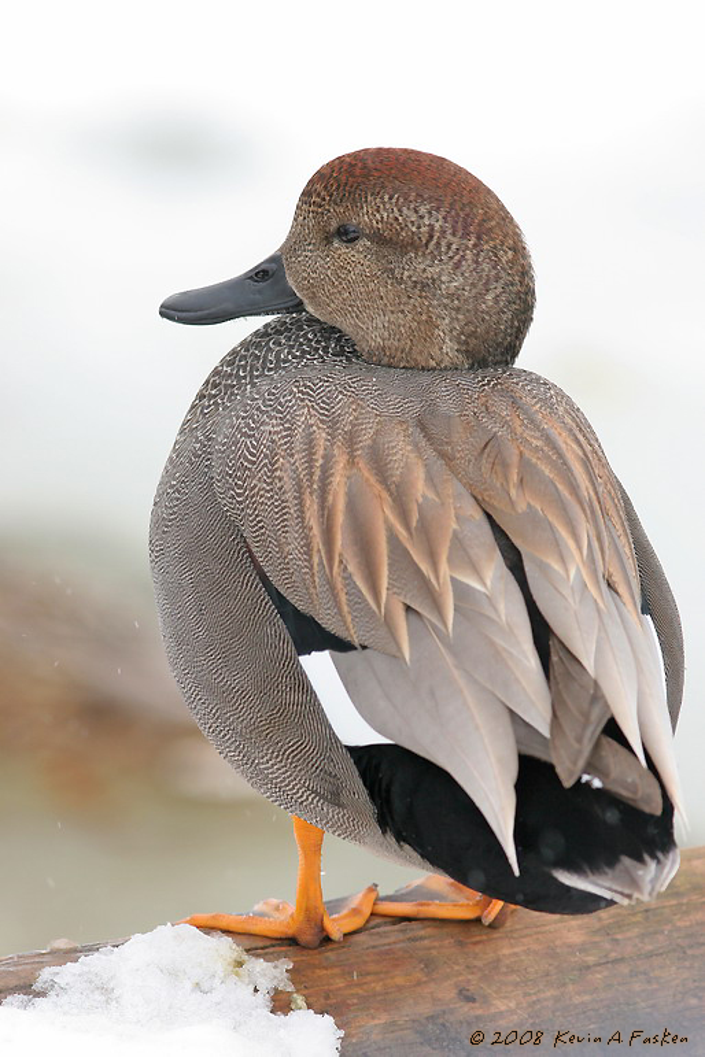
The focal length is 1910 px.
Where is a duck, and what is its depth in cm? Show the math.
Pixel: (419, 565)
Opposite edges: (314, 176), (501, 916)
Size in pixels = √((501 − 314)² + (916 − 176)²) = 763 px
True size ≈ 25.0 cm
Depth = focal length × true size / size in pixels = 1910 × 25.0 / 763 = 62.6 cm
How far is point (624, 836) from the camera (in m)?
0.55
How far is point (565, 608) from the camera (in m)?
0.59
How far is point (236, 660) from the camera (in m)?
0.64
